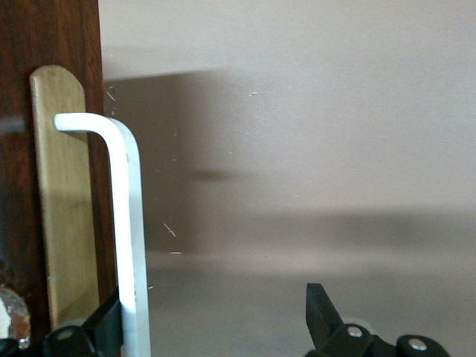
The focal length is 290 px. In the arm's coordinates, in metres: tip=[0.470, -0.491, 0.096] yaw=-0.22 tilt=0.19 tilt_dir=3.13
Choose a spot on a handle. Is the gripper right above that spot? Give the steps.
Handle: pixel (129, 223)
Going straight down, the gripper lands at: (250, 234)
Offset right in the picture ≈ -0.028 m
Offset up in the picture ≈ 0.050 m
Picture right, in the arm's axes = (cos(yaw), sin(yaw)) = (cos(-0.22), sin(-0.22)) = (0.976, -0.218)
Picture up, in the arm's axes = (-sin(yaw), cos(yaw)) = (0.218, 0.976)
Move = offset right × picture right + offset up × picture up = -0.028 × (0.976, -0.218) + 0.050 × (0.218, 0.976) = (-0.016, 0.055) m
Goal = tip + move = (0.470, -0.491) + (-0.016, 0.055) = (0.454, -0.436) m
Distance to move = √((-0.016)² + 0.055²) = 0.057 m
Lined up (within 0.02 m)? 0.057 ≥ 0.02, so no
